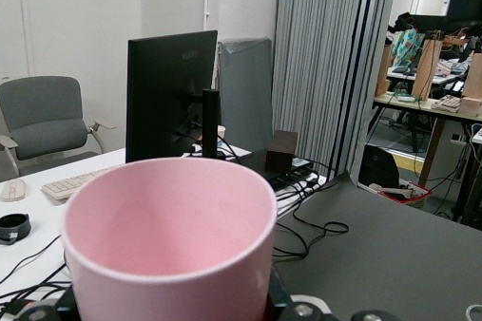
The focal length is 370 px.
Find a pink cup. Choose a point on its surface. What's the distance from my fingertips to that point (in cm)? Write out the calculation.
Where the fingertips would meet: at (182, 290), depth ≈ 16.4 cm
Pink cup: at (167, 236), depth ≈ 15.1 cm
Ahead = object depth - fingertip depth = 15.1 - 16.4 = -1.3 cm
Right of the fingertips ≈ -0.5 cm
Down from the fingertips ≈ -2.7 cm
Total distance = √(ahead² + right² + down²) = √((-1.3)² + (-0.5)² + (-2.7)²) = 3.0 cm
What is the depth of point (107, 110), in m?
2.558
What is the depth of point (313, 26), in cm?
231.4
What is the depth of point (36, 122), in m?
2.028
